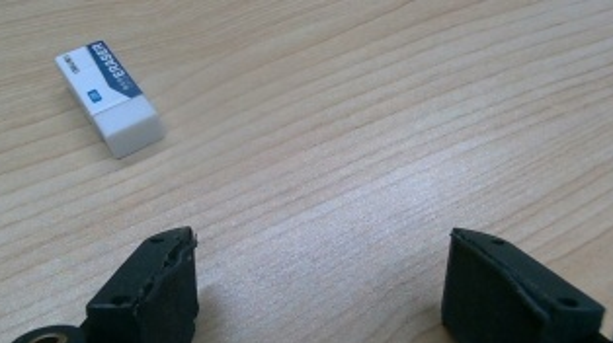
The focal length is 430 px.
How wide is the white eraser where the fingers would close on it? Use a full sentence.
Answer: The white eraser has a width of 16 mm.
